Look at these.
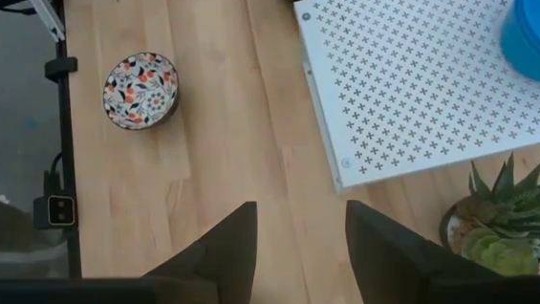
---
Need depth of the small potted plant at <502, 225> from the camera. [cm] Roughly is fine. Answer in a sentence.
In camera coordinates, the small potted plant at <502, 225> has a depth of 32 centimeters.

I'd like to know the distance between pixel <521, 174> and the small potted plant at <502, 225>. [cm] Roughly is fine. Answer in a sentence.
Measured point to point, pixel <521, 174> and the small potted plant at <502, 225> are 14 centimeters apart.

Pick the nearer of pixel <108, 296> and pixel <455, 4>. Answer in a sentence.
Of pixel <108, 296> and pixel <455, 4>, the lower depth value goes to pixel <108, 296>.

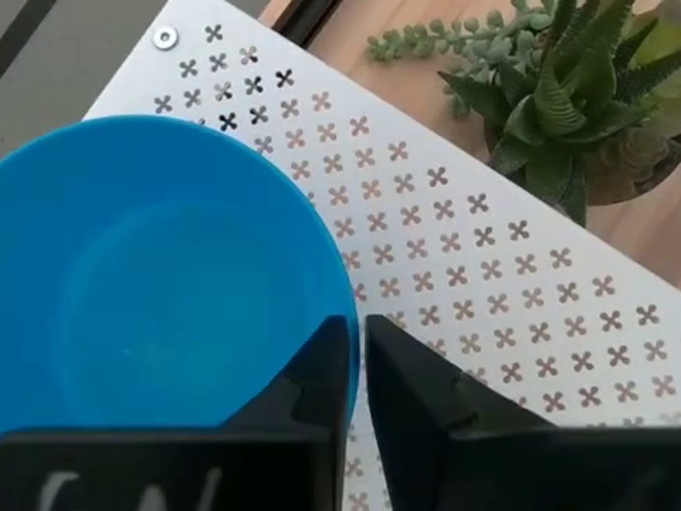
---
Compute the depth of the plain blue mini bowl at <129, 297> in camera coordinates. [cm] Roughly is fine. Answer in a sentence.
The camera's distance to the plain blue mini bowl at <129, 297> comes out to 15 centimeters.

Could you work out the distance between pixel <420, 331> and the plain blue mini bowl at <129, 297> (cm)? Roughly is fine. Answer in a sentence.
Measured in 3D, the distance from pixel <420, 331> to the plain blue mini bowl at <129, 297> is 10 centimeters.

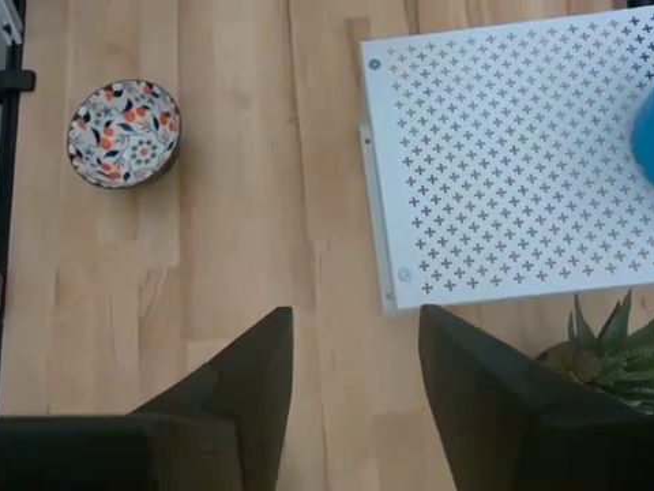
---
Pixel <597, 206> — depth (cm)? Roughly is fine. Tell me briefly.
Measured from the camera, pixel <597, 206> is 32 centimeters away.

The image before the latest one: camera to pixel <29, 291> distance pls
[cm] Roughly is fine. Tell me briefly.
The camera is separated from pixel <29, 291> by 13 centimeters.

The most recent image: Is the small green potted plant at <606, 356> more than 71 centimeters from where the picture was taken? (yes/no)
No

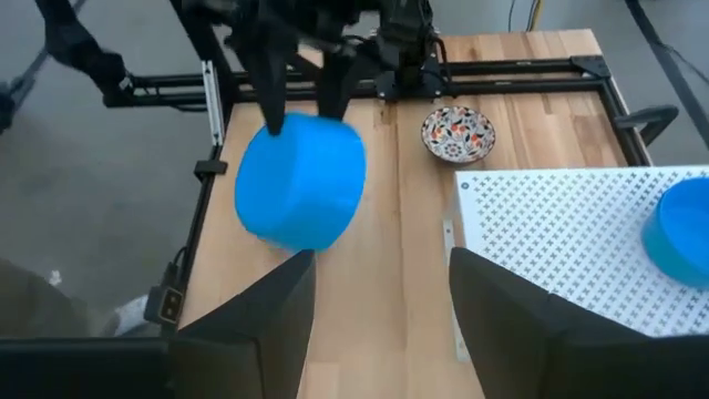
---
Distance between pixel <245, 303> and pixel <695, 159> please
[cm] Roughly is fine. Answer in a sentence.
A string stretched from pixel <245, 303> to pixel <695, 159> would measure 220 centimeters.

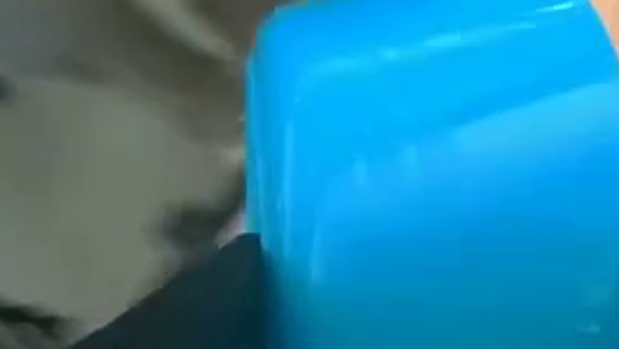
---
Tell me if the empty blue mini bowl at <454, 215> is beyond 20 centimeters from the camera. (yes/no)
No

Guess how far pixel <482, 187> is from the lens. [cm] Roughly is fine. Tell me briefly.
The camera is separated from pixel <482, 187> by 9 centimeters.

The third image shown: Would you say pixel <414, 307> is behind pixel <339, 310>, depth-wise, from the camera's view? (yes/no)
No

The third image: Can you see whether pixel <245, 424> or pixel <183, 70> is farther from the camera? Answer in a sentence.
Of the pair pixel <245, 424> and pixel <183, 70>, the one farther out is pixel <183, 70>.

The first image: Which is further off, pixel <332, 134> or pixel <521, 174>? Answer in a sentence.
Ranking pixel <332, 134> and pixel <521, 174> by depth, the farther comes out as pixel <521, 174>.

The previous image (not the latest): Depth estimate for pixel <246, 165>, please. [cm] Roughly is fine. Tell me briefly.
The z-distance from the camera to pixel <246, 165> is 29 centimeters.

